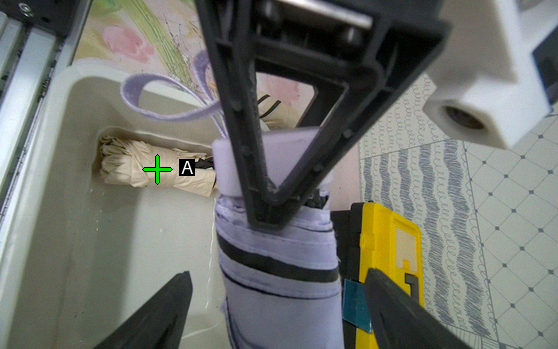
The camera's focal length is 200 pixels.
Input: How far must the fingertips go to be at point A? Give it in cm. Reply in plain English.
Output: The fingertips are 23.5 centimeters from point A.
